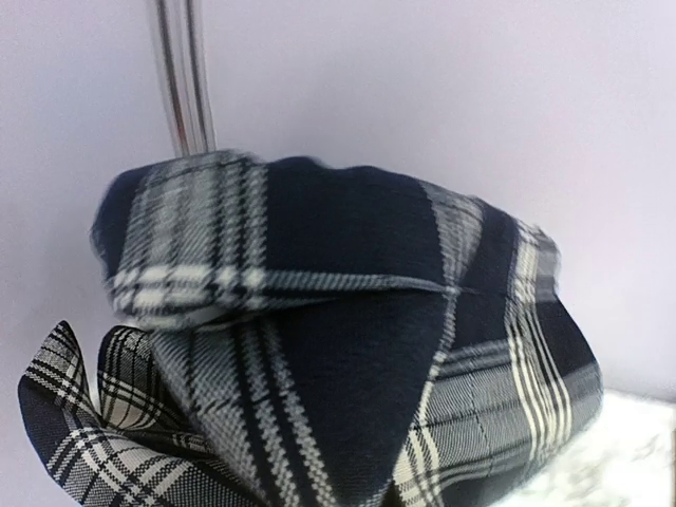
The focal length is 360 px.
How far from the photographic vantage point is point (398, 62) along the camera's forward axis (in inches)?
8.70

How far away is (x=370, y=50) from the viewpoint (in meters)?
0.219

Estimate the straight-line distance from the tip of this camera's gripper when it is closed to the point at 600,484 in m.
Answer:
0.580

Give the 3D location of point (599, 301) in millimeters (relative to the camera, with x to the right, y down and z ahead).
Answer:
(303, 49, 348)

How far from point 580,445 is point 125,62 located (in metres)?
0.724

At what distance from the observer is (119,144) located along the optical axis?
0.792ft

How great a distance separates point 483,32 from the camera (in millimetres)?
185

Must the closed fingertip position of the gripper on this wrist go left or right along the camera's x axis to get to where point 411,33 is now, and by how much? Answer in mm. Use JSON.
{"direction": "right", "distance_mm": 43}

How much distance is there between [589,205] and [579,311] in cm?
17.5

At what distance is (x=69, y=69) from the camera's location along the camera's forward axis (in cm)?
15.9

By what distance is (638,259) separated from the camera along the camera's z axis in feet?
0.922

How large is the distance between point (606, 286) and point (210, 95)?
17.90 inches

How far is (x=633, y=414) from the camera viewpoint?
1.490 feet

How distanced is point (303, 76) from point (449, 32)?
11.5 centimetres

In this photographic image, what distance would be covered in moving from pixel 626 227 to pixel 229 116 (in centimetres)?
38.4

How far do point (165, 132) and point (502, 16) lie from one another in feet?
0.983

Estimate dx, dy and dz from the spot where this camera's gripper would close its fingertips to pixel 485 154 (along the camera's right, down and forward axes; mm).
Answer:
(110, -137, 166)

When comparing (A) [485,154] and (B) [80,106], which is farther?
(A) [485,154]

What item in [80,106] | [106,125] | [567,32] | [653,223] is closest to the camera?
[567,32]

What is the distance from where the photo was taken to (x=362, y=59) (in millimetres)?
226

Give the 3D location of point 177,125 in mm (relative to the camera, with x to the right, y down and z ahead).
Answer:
(-159, -130, 299)

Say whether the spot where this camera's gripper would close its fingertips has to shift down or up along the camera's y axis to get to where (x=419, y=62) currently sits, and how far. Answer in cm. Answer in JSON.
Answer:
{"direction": "up", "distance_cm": 19.0}

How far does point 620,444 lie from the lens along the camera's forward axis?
423mm

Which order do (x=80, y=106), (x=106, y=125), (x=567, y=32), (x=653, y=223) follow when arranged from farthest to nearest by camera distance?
(x=653, y=223)
(x=106, y=125)
(x=80, y=106)
(x=567, y=32)

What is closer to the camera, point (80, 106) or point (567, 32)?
point (567, 32)

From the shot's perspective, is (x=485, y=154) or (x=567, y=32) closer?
(x=567, y=32)

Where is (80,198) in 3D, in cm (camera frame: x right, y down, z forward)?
(-20.3, -4.8, 22.0)
